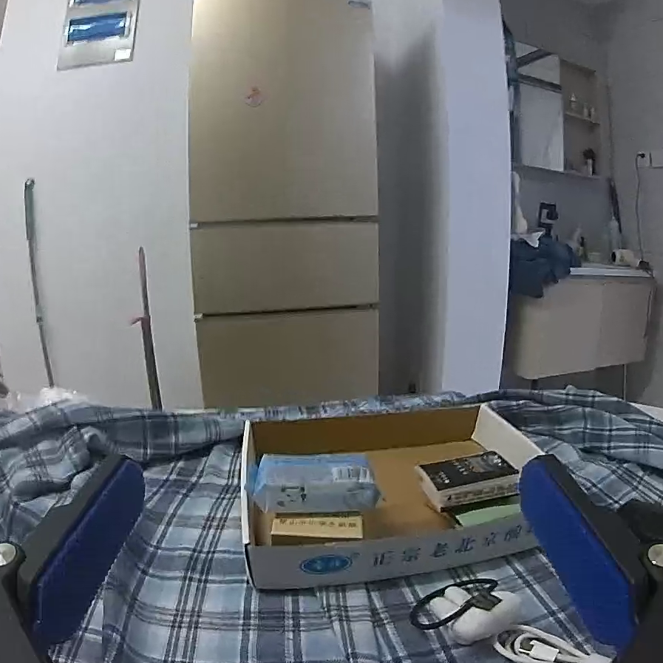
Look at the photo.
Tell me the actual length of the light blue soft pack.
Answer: 3.1 inches.
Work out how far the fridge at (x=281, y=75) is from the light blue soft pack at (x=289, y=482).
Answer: 45.7 inches.
